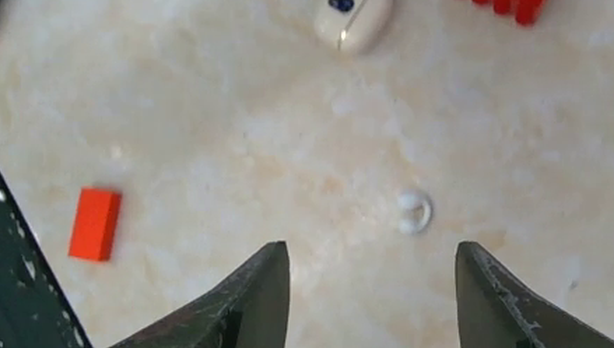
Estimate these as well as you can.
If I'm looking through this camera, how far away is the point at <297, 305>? 413 mm.
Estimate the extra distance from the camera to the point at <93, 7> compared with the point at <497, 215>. 105 mm.
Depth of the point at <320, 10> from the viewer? 404 mm.
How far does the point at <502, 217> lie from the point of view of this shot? 377 mm.
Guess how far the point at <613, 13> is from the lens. 367 mm.
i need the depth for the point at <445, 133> 393 mm.
